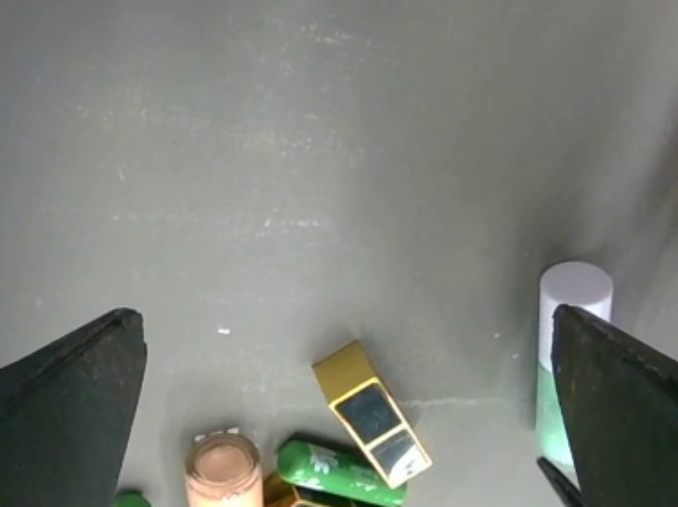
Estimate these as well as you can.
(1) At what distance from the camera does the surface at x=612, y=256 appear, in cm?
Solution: 32.4
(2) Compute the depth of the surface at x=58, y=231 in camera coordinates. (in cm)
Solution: 22.6
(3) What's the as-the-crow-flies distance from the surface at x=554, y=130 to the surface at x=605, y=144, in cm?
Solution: 2.8
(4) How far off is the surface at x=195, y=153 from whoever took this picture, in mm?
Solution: 227
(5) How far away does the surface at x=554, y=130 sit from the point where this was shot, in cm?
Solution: 27.2
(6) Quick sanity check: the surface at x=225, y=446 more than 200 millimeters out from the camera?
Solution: Yes
